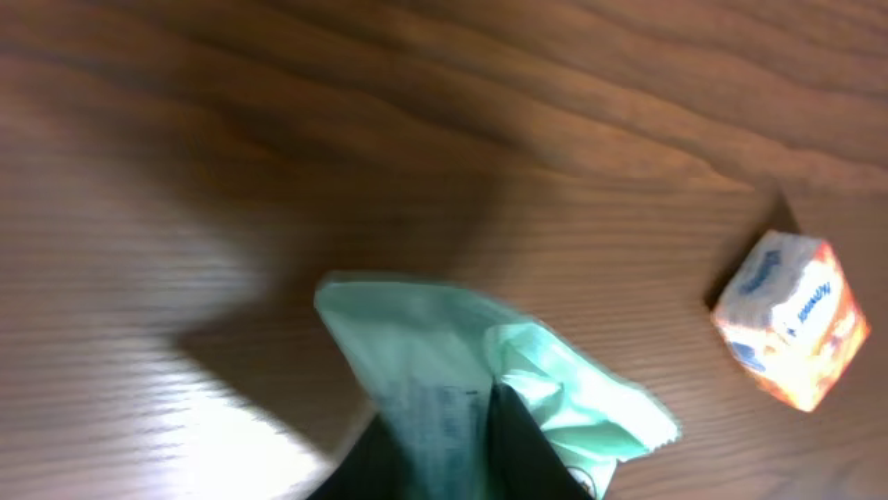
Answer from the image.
Prompt: Looking at the small orange tissue pack located at (787, 317), how wide is it in cm?
Response: Maybe 6.6cm.

Prompt: How far from the camera would you say the small orange tissue pack located at (787, 317) is in cm?
Response: Estimated at 18.0cm.

